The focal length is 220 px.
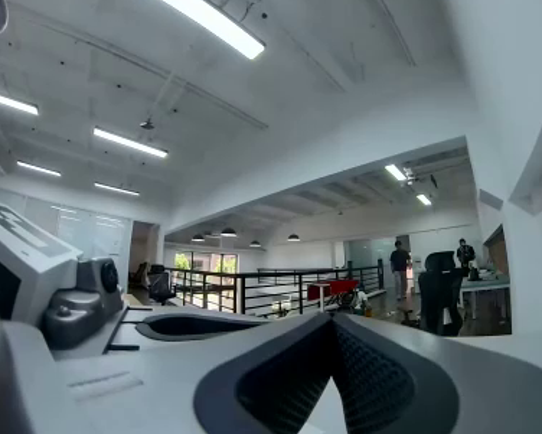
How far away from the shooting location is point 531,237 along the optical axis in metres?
0.775

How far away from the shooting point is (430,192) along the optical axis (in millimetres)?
4036

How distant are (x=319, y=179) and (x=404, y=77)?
154.2 cm

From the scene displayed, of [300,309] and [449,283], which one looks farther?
[300,309]

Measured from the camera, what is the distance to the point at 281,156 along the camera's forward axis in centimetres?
312.7

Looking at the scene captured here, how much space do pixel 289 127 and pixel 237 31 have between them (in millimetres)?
1731

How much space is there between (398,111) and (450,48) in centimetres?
92.4

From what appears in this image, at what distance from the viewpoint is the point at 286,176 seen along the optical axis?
9.808 ft

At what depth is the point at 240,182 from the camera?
389.5 centimetres

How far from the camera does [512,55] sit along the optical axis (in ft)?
1.056

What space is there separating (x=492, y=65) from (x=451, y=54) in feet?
4.732

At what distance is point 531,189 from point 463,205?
392.8 cm

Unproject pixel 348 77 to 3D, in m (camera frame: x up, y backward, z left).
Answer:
(1.645, -2.143, -0.810)

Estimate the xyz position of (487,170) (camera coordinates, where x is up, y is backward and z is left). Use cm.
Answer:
(35.6, -110.8, -163.3)

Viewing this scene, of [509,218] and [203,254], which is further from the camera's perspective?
[203,254]

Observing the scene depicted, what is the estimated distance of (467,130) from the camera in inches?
49.26

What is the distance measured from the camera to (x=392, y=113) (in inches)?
72.63

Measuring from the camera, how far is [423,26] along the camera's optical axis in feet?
4.113

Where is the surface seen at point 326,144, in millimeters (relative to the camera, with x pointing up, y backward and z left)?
(882, -2501, -643)

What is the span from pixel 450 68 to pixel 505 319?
3724mm

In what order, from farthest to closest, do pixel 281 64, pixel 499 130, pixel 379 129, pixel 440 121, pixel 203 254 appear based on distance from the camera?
pixel 203 254 → pixel 281 64 → pixel 379 129 → pixel 440 121 → pixel 499 130

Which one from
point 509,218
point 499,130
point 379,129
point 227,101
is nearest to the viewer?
point 499,130

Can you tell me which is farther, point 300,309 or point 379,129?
point 300,309
